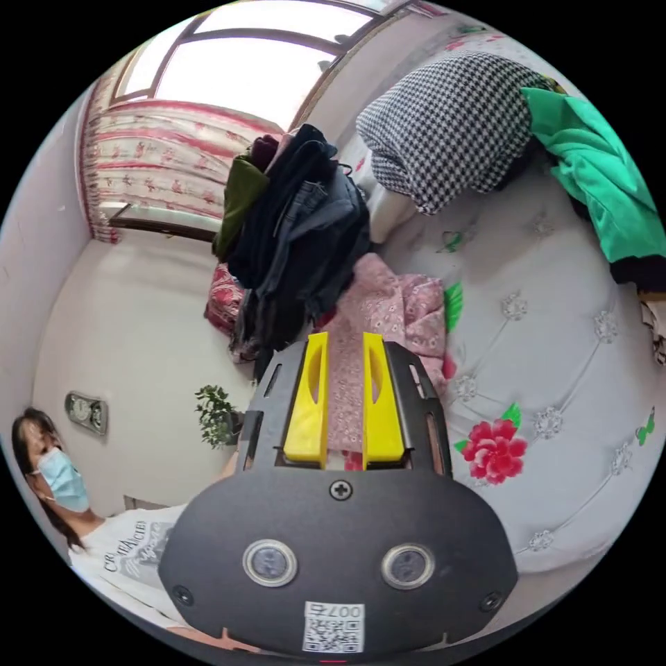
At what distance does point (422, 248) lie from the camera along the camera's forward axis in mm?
369

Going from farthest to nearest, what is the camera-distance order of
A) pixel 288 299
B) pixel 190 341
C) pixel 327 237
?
pixel 190 341 → pixel 288 299 → pixel 327 237

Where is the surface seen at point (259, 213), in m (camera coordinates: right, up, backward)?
(-0.171, 0.286, -0.370)

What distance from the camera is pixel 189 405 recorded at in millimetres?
1375

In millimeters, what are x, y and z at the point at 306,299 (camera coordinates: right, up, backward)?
(-98, 140, -667)

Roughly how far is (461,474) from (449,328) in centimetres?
22.7

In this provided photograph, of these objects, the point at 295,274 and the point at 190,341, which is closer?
the point at 295,274

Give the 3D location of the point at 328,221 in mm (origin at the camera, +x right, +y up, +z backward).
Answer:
(-12, 256, -379)

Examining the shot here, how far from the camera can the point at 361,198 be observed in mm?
439

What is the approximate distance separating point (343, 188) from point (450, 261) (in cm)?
28.8

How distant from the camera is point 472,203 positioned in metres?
0.259

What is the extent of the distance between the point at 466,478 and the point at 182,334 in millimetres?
2170

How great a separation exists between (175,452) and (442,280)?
6.561 feet

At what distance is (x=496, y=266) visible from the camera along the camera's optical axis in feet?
0.728

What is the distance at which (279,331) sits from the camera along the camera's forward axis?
0.932 m

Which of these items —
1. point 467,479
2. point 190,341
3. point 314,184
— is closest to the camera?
point 467,479

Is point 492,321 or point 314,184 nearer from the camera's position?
point 492,321

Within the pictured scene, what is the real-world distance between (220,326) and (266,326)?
127.8cm

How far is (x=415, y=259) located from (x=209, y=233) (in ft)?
6.645

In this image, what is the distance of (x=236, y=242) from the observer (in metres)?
0.430

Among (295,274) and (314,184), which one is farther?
(295,274)

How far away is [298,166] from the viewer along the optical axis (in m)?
0.295

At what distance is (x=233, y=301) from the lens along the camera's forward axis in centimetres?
150.2
